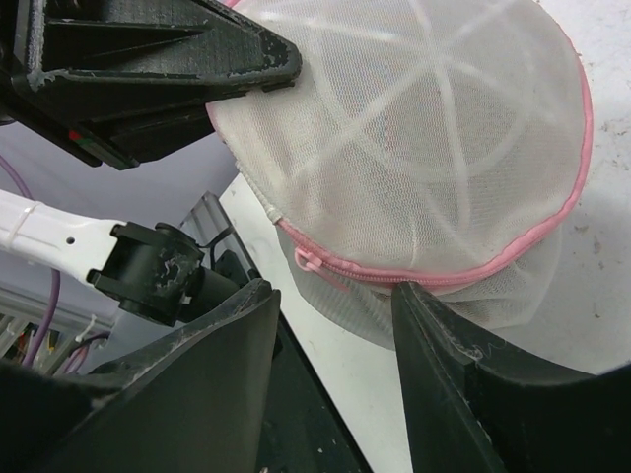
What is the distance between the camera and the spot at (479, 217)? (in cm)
15.2 centimeters
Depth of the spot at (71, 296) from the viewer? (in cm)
70.6 centimeters
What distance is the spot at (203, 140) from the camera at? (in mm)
703 millimeters
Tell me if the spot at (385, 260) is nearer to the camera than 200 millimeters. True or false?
true
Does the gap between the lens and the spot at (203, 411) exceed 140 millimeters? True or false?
false
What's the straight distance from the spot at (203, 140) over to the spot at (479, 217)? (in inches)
24.4 inches
